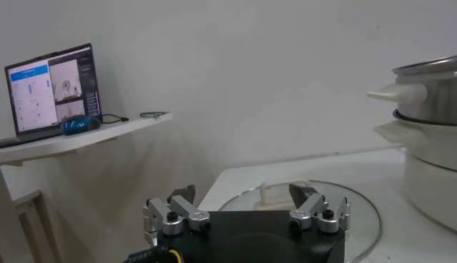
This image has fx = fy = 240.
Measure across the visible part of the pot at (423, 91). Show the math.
Physical size ≈ 7.4 cm
Edge pixels: (412, 65), (412, 119)
Size in the image = 119 − 65 = 54 px
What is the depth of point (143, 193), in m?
0.865
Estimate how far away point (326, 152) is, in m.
0.687
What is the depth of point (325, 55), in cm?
63.6
